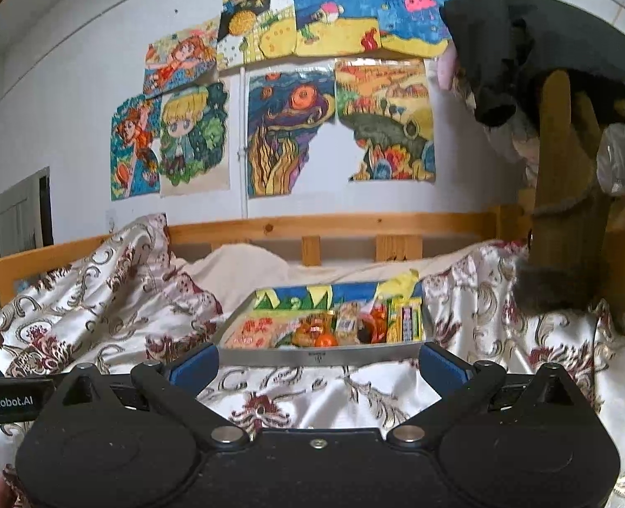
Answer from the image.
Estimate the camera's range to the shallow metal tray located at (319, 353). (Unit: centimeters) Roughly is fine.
Maybe 42 cm.
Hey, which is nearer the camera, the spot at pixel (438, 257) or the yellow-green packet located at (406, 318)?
The yellow-green packet located at (406, 318) sits closer.
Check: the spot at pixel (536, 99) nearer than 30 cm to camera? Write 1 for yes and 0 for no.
0
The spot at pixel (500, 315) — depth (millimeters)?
Estimated at 408 mm.
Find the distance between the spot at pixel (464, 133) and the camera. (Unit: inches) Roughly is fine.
About 29 in from the camera.
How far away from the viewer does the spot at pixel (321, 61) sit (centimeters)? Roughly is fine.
The spot at pixel (321, 61) sits about 78 cm away.
